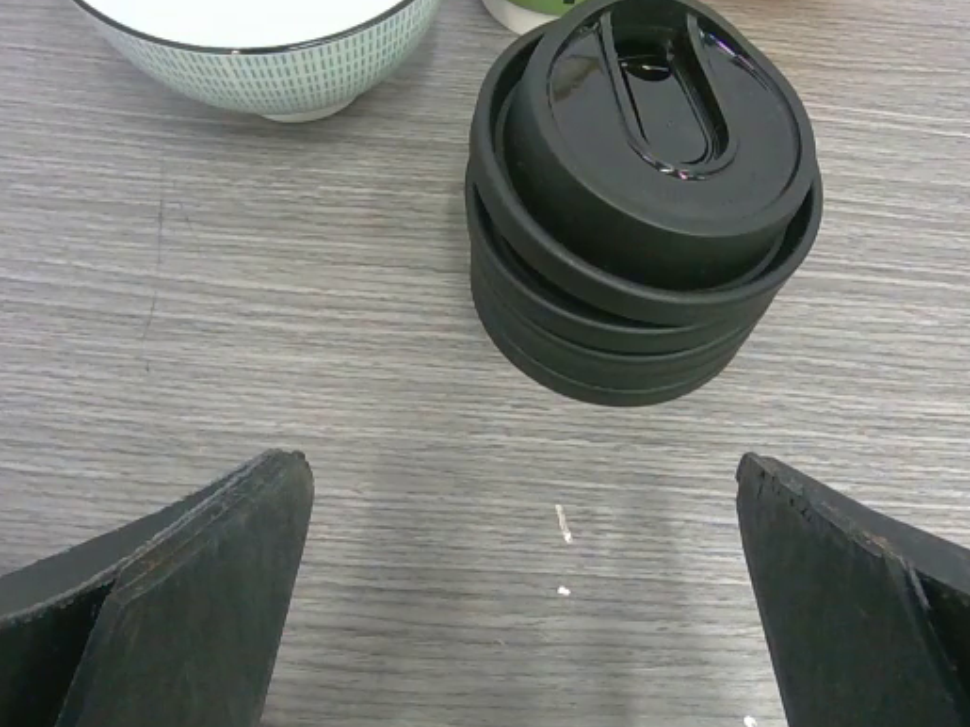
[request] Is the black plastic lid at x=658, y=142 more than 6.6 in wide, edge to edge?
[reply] no
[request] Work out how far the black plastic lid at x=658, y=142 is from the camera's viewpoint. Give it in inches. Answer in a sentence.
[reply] In this image, the depth of the black plastic lid at x=658, y=142 is roughly 6.7 in.
